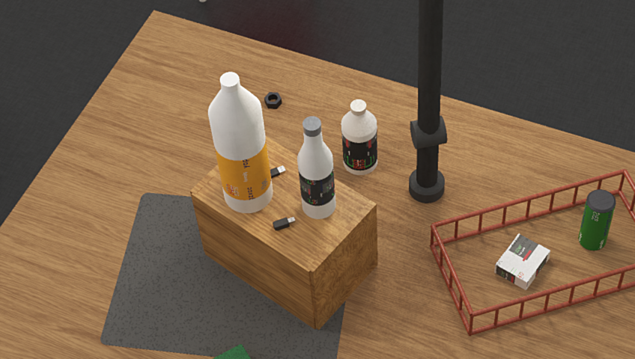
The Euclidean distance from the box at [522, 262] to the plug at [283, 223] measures 0.47 metres.
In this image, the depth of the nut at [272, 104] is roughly 2.55 metres.
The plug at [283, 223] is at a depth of 2.13 metres.
